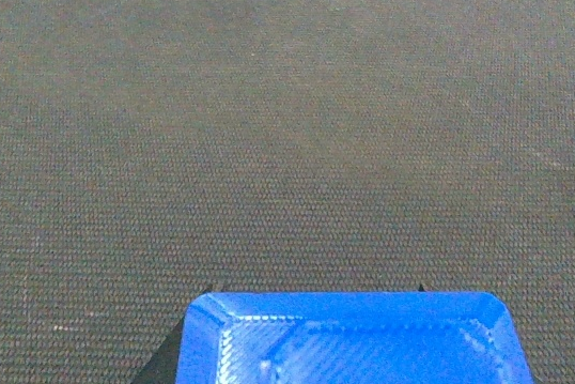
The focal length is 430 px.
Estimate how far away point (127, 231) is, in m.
0.146
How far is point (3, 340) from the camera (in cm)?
12.4
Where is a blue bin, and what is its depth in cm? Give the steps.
Pixel: (325, 373)
Endpoints: (177, 373), (529, 373)
Size in pixels = 529 - 177 = 352 px
Real size: about 5.2 cm
Distance = focal length * real size / size in pixels = 430 * 5.2 / 352 = 6.4 cm
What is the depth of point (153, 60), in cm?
20.4
